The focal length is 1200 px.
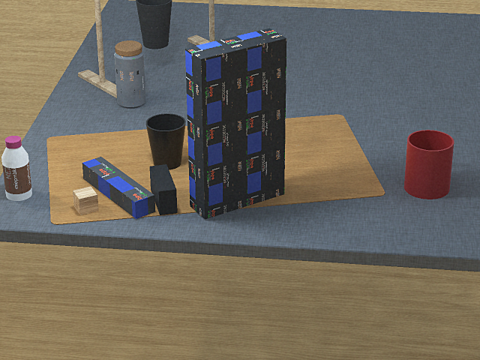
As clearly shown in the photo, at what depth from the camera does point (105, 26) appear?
120.82 inches

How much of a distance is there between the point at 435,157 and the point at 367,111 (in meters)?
0.406

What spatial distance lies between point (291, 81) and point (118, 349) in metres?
0.850

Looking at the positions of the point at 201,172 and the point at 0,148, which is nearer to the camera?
the point at 201,172

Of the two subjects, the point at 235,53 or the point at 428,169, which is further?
the point at 428,169

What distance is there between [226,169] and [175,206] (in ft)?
0.404

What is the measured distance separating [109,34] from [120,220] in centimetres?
91.0

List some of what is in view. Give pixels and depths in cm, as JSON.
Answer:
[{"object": "cup", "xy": [166, 139], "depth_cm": 235.2}]

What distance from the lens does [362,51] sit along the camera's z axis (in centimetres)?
292.0

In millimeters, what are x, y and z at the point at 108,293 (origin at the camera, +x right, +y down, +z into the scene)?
(-363, 313, 3294)

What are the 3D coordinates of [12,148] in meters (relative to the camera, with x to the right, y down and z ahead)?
(-0.429, -0.059, 2.251)

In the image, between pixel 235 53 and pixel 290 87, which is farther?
pixel 290 87

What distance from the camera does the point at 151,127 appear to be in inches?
94.39

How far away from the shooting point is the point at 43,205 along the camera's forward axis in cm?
227.9

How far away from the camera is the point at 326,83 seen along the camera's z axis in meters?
2.757

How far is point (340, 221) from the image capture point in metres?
2.223

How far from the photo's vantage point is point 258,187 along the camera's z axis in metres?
2.265

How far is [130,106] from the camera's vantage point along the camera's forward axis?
2.639 meters
